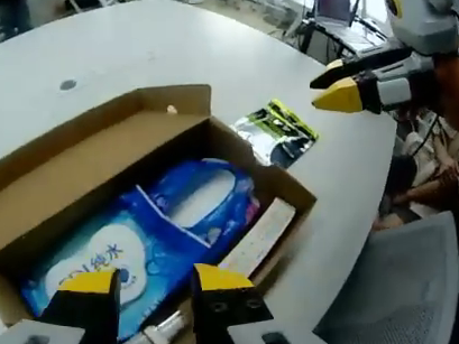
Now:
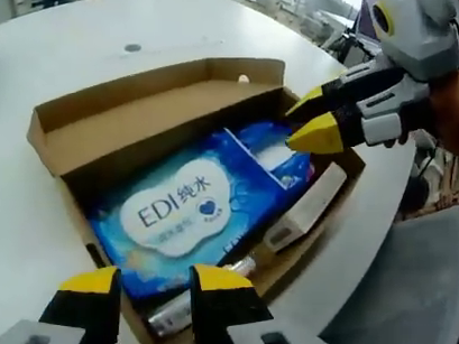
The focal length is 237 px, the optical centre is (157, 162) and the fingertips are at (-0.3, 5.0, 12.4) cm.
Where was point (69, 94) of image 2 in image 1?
out of view
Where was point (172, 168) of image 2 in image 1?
[85, 237]
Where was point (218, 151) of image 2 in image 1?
[131, 212]
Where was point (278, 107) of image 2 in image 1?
[207, 141]
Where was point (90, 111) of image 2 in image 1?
[22, 171]
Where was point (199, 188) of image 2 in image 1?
[112, 257]
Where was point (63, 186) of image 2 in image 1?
out of view
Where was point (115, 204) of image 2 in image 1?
[40, 275]
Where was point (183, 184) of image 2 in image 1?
[96, 253]
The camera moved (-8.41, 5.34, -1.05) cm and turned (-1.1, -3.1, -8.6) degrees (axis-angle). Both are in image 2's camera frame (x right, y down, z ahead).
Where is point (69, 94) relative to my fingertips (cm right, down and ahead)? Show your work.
Same point in image 1: out of view, so can't triangulate
Estimated depth ≈ 29.6 cm
Right of the camera ≈ -11.9 cm
Down from the camera ≈ -9.2 cm
Offset = (right, down, depth) − fingertips = (-11.9, -9.2, 29.6) − (-0.3, 5.0, 12.4) = (-11.6, -14.2, 17.2) cm
Between the fingers? no
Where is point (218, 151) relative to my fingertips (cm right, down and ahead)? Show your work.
Same point in image 1: (131, 212)
Lens distortion: small
With the camera's turn undone = (131, 212) rotated by (1.1, 3.1, 8.6) degrees = (137, 204)
Disparity in x = 137 − 218 = -81 px
Pixels from centre = 137 − 157 = -20 px
Depth = (focal length × move right − pixels from centre × move ahead) ÷ disparity = (237 × (-8.41) − (-20) × (-1.05)) ÷ (-81) = (-1993.17 − 21) ÷ (-81) = -2014.17 ÷ (-81) = 24.9 cm
Right of the camera ≈ 6.6 cm
Down from the camera ≈ -1.1 cm
Offset = (right, down, depth) − fingertips = (6.6, -1.1, 24.9) − (-0.3, 5.0, 12.4) = (6.9, -6.1, 12.5) cm
Between the fingers? no
